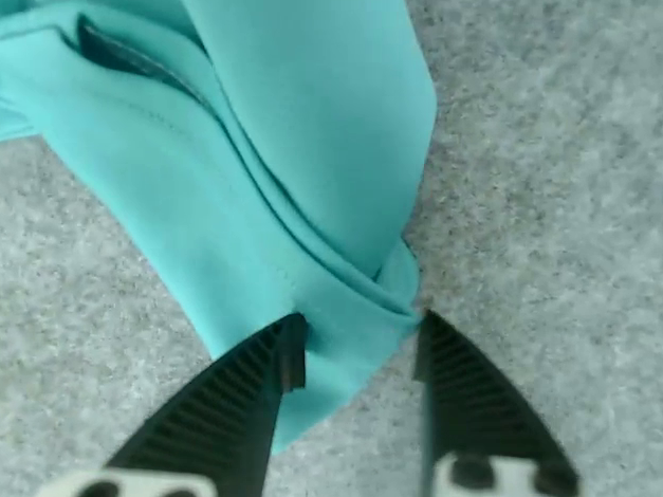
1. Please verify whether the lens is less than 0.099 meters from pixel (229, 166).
Nope
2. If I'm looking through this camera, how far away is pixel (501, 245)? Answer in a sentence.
The depth is 0.154 meters.
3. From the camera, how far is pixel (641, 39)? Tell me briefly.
Maybe 0.132 meters.
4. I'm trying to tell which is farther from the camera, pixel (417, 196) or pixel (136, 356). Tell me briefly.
Probably pixel (136, 356).
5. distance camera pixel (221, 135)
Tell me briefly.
Roughly 0.133 meters.
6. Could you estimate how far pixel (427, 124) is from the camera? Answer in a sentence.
Its depth is about 0.131 meters.
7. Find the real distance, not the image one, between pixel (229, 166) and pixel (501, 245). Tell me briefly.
Straight line: 0.088 meters.
